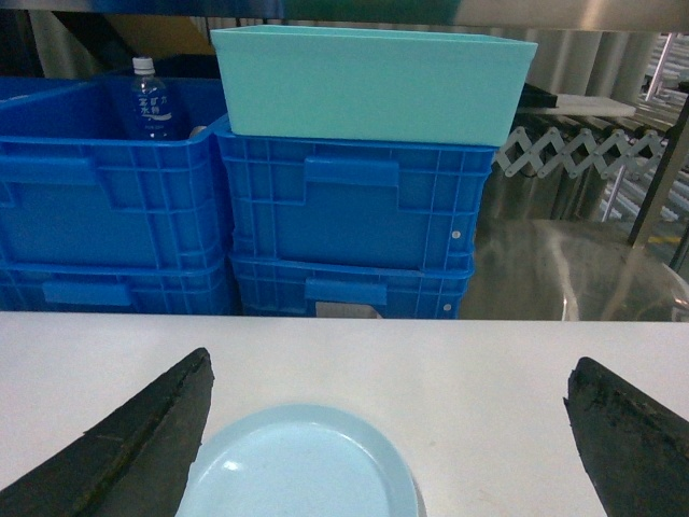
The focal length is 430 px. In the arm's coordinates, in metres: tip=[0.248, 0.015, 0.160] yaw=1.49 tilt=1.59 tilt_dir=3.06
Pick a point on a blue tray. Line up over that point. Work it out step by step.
Blue tray: pixel (303, 469)
Where the gripper would land: below the image
Gap right in the image ~ -0.048 m
Gap up in the image ~ 0.149 m
Image right, in the arm's axes = (cos(yaw), sin(yaw)) = (cos(1.49), sin(1.49)) = (0.081, 0.997)
Image up, in the arm's axes = (-sin(yaw), cos(yaw)) = (-0.997, 0.081)
Move = gap right * image right + gap up * image up = -0.048 * (0.081, 0.997) + 0.149 * (-0.997, 0.081) = (-0.152, -0.036) m
New position = tip + move = (0.248, 0.015) + (-0.152, -0.036) = (0.096, -0.021) m
Length of the move = sqrt((-0.152)**2 + (-0.036)**2) = 0.156 m
Lined up before the move (within 0.02 m)? 0.156 >= 0.02, so no
